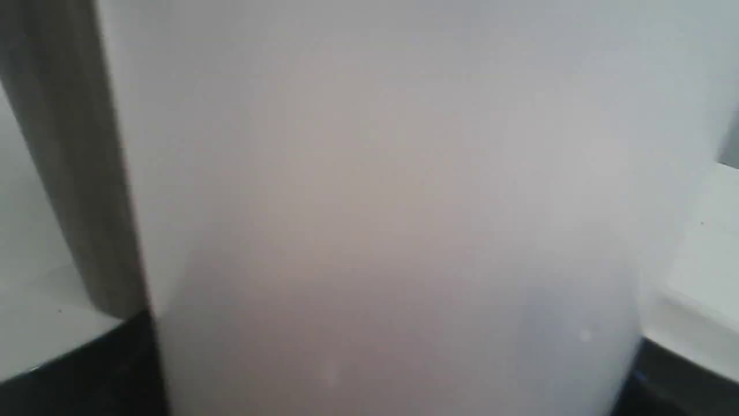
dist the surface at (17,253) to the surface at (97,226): 0.072 meters.
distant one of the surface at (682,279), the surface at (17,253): The surface at (682,279).
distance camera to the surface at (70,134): 0.144 meters.
